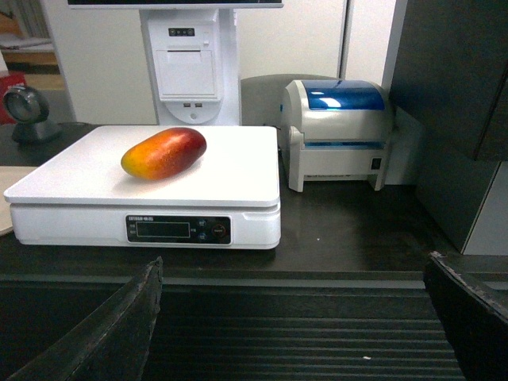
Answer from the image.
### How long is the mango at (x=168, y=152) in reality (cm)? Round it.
Approximately 11 cm

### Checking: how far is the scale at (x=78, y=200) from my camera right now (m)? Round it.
Approximately 0.39 m

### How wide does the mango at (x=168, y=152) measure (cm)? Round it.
Approximately 6 cm

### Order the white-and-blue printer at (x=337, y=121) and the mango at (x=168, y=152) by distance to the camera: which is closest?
The mango

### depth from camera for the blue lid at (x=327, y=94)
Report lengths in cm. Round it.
Approximately 53 cm

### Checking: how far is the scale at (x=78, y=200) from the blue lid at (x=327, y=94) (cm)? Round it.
Approximately 40 cm

